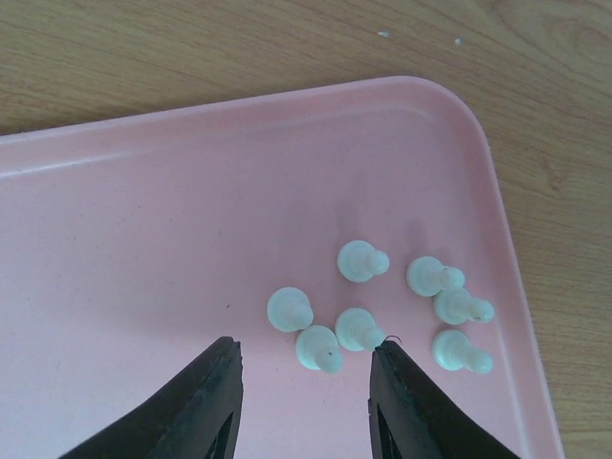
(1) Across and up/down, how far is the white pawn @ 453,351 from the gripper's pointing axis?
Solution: 5.5 cm right and 3.4 cm down.
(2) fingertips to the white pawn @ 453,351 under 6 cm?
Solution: No.
